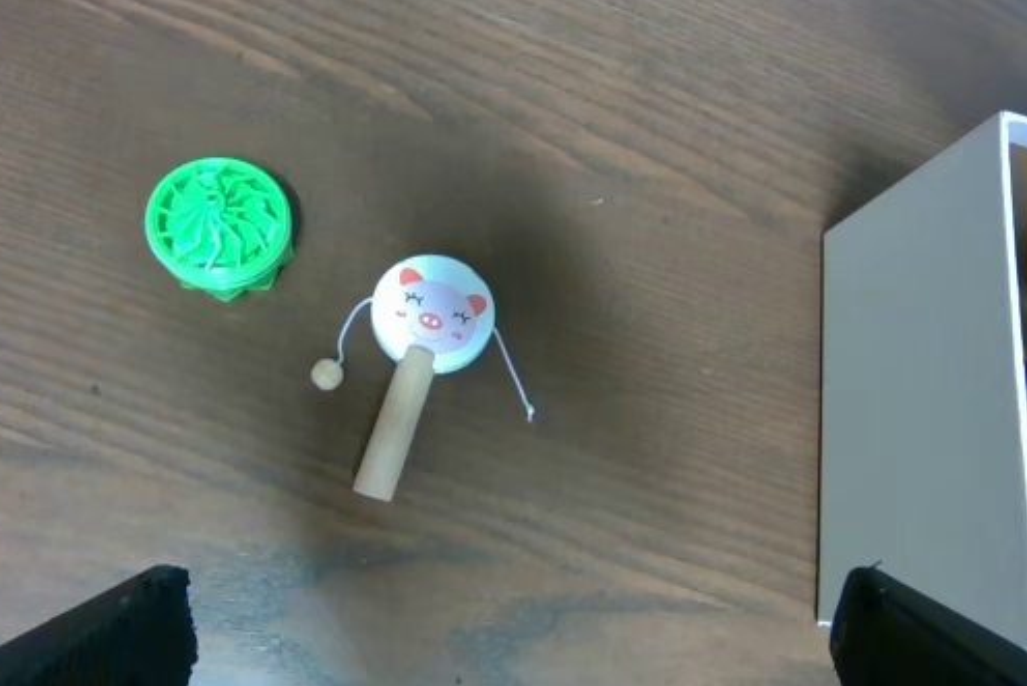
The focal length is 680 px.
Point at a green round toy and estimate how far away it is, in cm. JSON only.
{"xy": [216, 212], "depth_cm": 24.7}
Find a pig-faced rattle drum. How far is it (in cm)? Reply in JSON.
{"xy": [431, 303], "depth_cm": 27.2}
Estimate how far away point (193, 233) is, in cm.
24.5
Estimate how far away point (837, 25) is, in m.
0.38
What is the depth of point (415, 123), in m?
0.30
